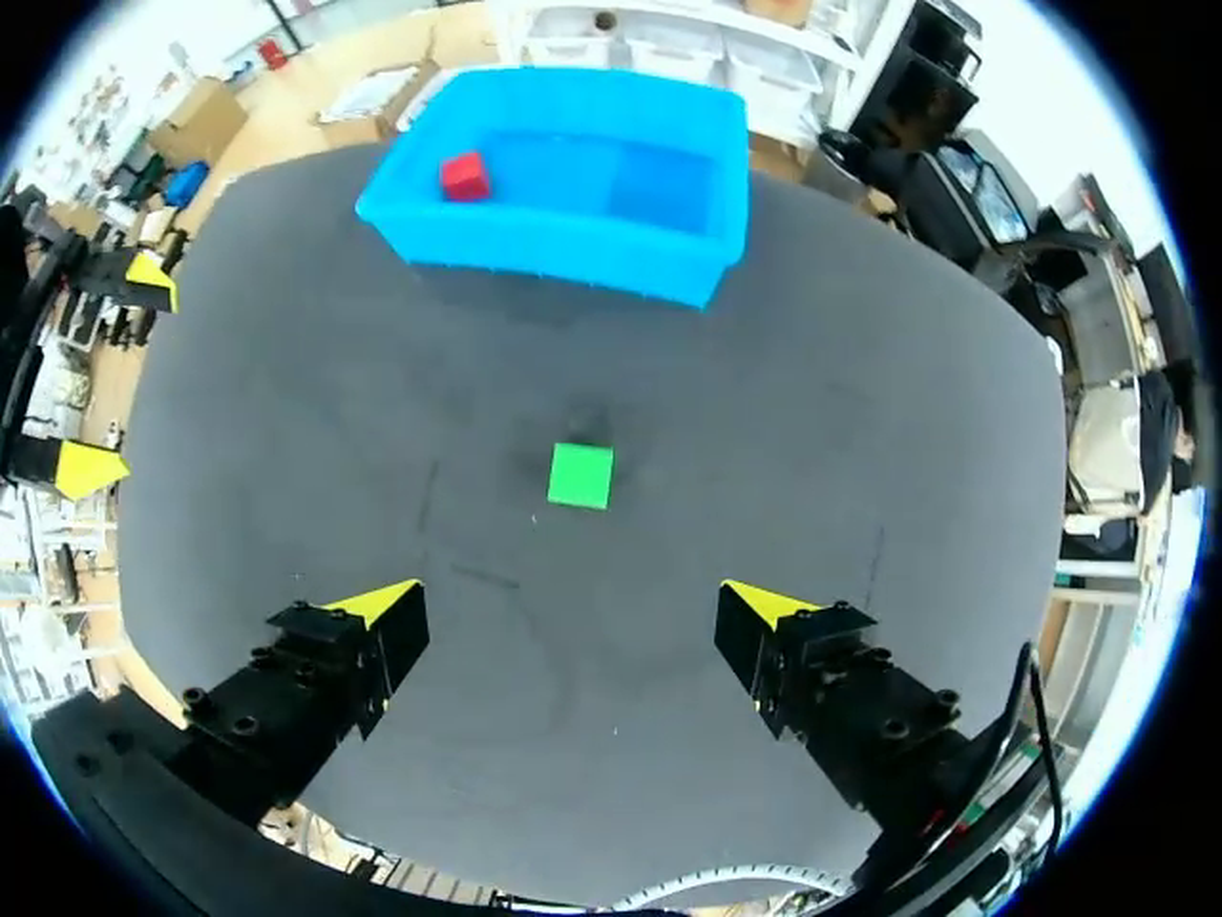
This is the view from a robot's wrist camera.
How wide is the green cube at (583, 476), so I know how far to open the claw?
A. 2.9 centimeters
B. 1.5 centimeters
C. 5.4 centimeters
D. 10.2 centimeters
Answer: A. 2.9 centimeters
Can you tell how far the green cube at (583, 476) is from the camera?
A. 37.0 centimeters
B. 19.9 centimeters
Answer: B. 19.9 centimeters
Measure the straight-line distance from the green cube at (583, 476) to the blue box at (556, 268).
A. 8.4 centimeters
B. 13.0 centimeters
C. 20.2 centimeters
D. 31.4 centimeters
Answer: B. 13.0 centimeters
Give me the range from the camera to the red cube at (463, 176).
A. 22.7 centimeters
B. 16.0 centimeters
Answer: A. 22.7 centimeters
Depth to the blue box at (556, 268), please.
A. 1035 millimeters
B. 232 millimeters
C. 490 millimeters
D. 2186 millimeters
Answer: B. 232 millimeters
